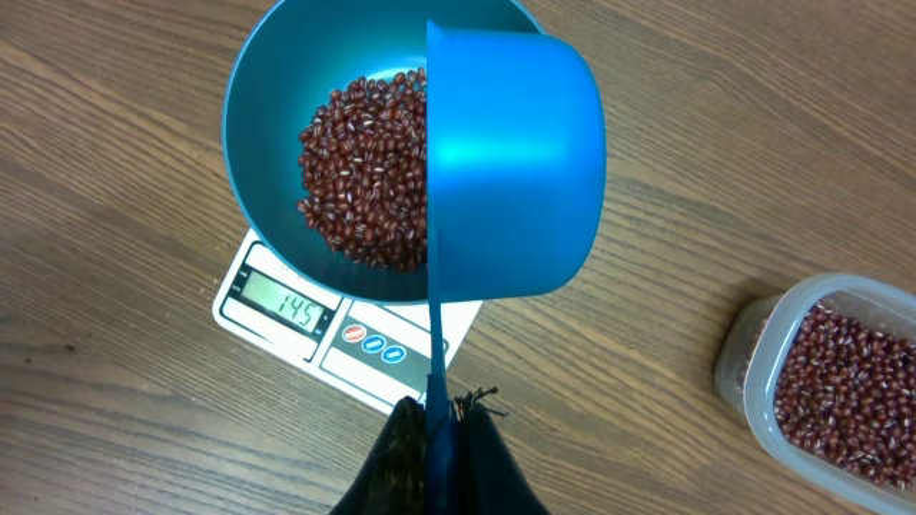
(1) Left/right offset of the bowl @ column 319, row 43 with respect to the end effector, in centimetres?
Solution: 7.5 left
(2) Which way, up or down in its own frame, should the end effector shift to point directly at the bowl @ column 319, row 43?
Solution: up
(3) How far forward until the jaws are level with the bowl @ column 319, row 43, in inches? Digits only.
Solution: 8.0
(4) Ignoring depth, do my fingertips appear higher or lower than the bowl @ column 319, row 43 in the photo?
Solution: lower
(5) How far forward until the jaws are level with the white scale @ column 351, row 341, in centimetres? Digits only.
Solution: 17.7
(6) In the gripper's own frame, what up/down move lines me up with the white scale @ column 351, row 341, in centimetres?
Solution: 10.3 down
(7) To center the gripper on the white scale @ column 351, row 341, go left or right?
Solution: left
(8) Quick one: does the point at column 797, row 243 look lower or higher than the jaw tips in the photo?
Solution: higher
